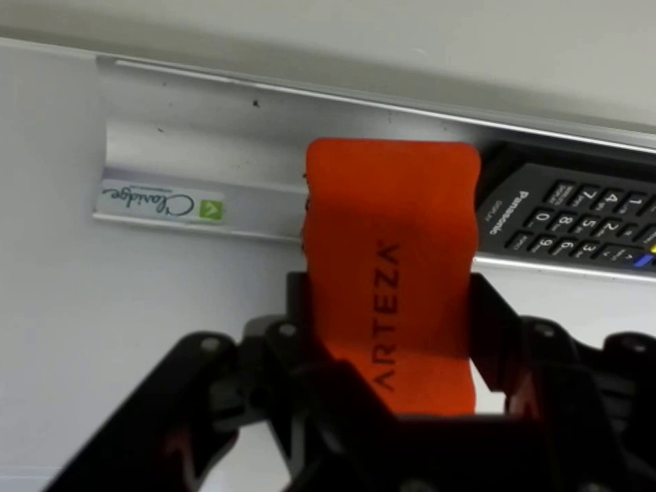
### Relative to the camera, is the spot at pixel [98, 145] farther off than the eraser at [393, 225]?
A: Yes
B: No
A

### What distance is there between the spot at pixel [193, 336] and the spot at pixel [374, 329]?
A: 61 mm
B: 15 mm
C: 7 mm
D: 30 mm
A

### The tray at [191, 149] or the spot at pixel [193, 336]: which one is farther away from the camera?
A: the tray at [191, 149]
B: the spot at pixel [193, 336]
A

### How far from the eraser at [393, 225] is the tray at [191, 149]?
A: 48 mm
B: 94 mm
B

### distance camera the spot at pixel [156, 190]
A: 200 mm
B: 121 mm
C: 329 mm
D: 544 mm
A

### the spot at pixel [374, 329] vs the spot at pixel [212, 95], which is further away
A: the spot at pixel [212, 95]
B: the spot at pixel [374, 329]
A

